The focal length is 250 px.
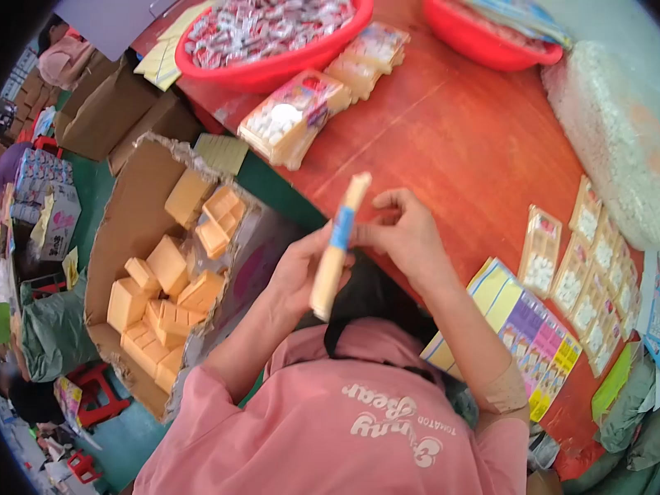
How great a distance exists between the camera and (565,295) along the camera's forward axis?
0.282 metres

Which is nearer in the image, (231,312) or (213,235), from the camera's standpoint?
(231,312)

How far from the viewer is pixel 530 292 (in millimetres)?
296

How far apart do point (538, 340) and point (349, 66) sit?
1.734 feet

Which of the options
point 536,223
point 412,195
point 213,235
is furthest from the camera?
point 213,235

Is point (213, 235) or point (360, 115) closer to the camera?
point (360, 115)

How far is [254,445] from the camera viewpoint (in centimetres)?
14.1

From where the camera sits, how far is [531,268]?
0.971ft

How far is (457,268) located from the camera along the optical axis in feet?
1.048

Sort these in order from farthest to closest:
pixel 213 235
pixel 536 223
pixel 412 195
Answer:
1. pixel 213 235
2. pixel 536 223
3. pixel 412 195

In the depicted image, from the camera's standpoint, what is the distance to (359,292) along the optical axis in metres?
0.399

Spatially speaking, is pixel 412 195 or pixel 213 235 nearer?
pixel 412 195

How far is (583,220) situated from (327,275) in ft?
1.575

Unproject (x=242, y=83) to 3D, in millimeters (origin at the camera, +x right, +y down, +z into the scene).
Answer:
(-144, -264, 326)

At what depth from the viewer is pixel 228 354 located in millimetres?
274

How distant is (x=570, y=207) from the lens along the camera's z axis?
29.9cm

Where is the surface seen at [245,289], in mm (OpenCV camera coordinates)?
(-145, 70, 412)

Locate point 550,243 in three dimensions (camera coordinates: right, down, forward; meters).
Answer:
(0.358, -0.012, 0.296)

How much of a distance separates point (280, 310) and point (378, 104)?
12.95 inches

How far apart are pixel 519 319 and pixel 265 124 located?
0.455m

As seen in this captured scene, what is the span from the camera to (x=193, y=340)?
1.144 ft

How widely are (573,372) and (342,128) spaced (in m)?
0.627

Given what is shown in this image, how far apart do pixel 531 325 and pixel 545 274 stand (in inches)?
3.35
